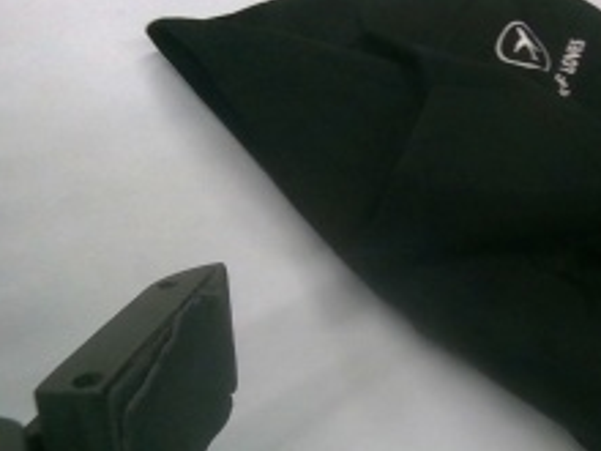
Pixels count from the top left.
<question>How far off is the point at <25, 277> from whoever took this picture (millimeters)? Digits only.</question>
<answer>155</answer>
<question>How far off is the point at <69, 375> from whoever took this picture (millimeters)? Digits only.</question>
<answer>70</answer>
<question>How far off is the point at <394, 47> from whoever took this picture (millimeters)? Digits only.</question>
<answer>193</answer>
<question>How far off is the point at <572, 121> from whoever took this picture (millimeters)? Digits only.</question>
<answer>163</answer>
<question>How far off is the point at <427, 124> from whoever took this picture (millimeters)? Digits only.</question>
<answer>163</answer>
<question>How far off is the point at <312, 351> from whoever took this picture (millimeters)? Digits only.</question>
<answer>152</answer>
